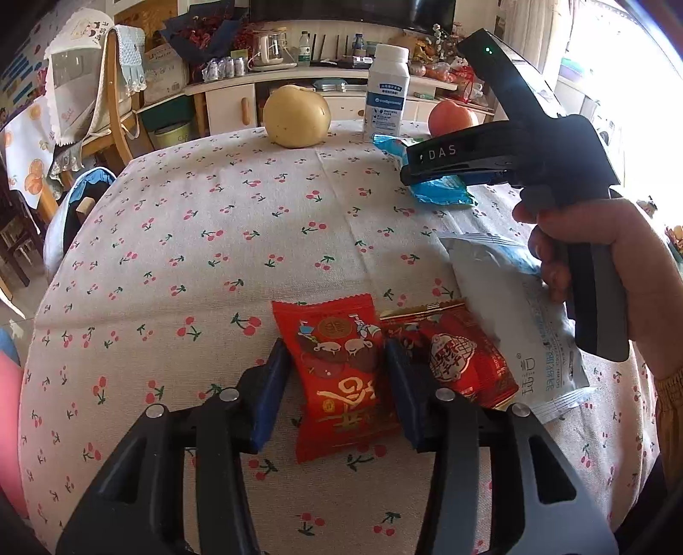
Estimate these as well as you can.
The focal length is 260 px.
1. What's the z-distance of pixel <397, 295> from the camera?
15 cm.
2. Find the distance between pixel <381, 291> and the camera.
15 cm.
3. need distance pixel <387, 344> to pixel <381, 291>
5 cm.
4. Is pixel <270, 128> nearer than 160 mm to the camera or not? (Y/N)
N.
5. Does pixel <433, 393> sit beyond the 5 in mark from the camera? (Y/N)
N.
